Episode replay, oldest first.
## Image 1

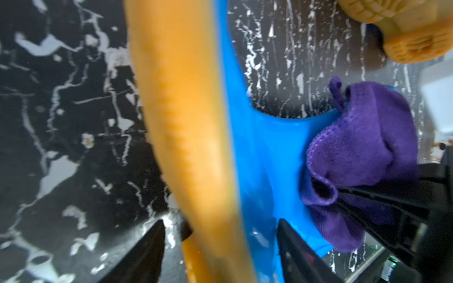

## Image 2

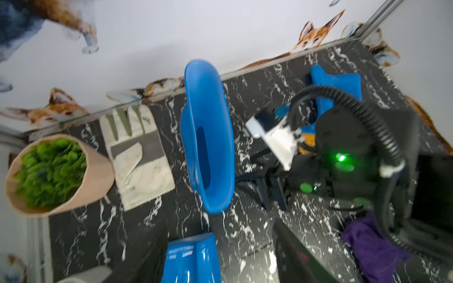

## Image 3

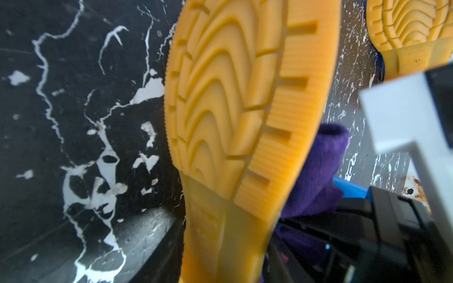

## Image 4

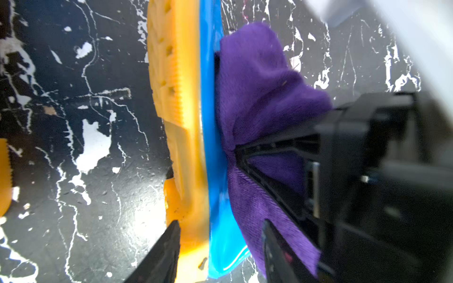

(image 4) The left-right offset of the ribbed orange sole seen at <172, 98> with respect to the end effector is 1.0 inches to the left.
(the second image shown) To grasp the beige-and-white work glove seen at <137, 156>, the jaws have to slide left.
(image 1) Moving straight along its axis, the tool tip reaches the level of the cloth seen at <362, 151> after 2.0 inches.
